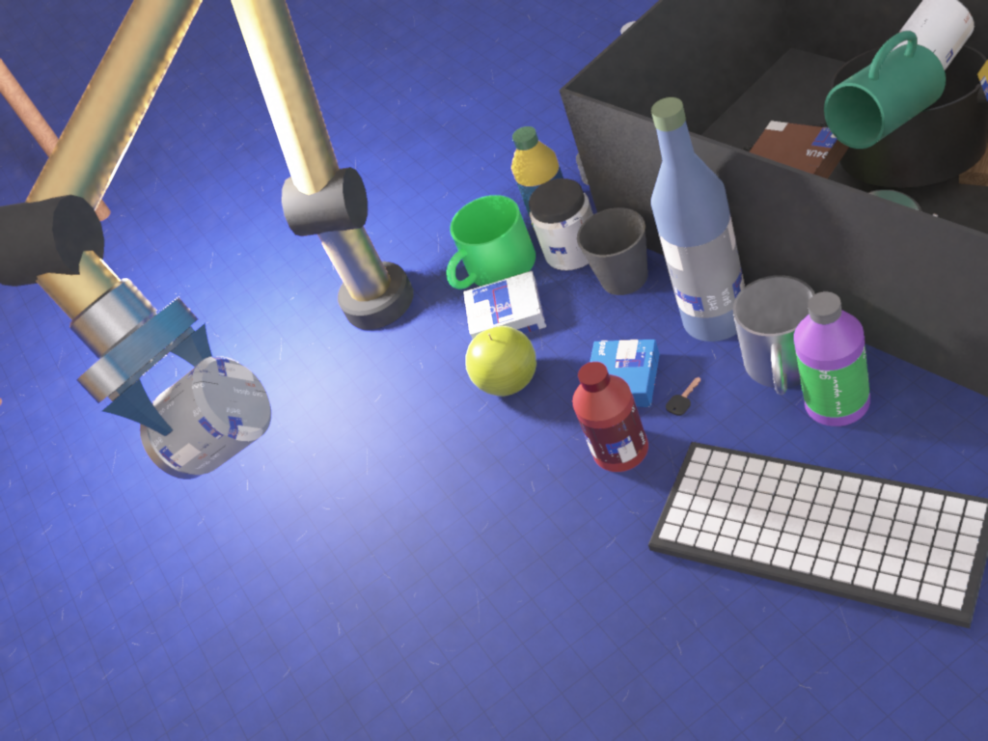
Please compare the spot at pixel x=0, y=229 and the spot at pixel x=625, y=288 and say which is nearer to the camera.
the spot at pixel x=0, y=229

Please compare the jar at x=207, y=418 and the mug at x=771, y=315 and say which is nearer to the camera.
the jar

Please compare the spot at pixel x=977, y=547 and the spot at pixel x=569, y=369 and say which is nearer to the camera.
the spot at pixel x=977, y=547

Please compare the spot at pixel x=668, y=227 and the spot at pixel x=534, y=144 and say which is nearer to the camera.
the spot at pixel x=668, y=227

